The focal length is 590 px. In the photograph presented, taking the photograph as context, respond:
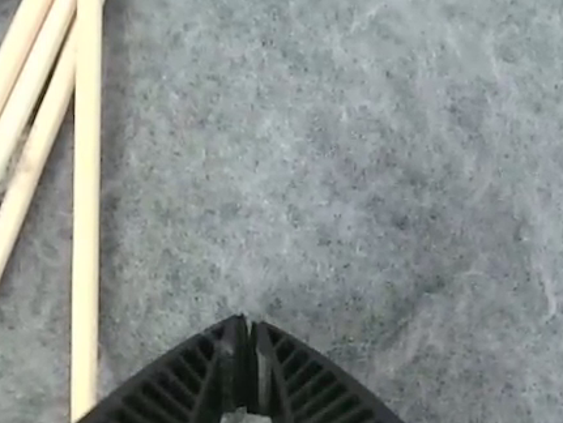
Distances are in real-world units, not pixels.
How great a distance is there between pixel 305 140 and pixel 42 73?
71 millimetres

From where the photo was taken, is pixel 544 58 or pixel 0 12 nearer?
pixel 0 12

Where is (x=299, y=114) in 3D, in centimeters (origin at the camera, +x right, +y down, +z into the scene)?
(0.5, -2.8, 17.1)

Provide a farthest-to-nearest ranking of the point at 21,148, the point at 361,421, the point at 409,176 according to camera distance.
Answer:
the point at 409,176, the point at 21,148, the point at 361,421

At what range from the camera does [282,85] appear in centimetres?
17.1

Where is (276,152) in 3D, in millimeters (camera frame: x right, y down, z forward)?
(-1, -17, 167)

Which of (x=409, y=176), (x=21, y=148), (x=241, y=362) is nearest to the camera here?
(x=241, y=362)

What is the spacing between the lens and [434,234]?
0.18 meters

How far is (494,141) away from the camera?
189mm

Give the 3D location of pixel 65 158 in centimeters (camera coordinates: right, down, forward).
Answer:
(-5.4, -1.3, 14.8)

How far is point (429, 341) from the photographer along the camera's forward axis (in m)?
0.17

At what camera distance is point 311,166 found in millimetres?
170

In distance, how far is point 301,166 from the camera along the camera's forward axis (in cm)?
16.9

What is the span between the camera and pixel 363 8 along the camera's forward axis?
18.2cm

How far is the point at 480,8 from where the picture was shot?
195 millimetres

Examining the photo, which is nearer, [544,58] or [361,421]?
[361,421]

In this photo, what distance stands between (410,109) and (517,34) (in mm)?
49

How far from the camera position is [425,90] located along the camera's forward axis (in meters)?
0.18

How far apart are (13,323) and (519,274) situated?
0.14 meters

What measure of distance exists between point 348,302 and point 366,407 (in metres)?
0.07

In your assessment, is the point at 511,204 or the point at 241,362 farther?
the point at 511,204

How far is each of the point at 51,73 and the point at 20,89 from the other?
1.0 cm

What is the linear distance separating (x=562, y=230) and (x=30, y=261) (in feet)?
0.52
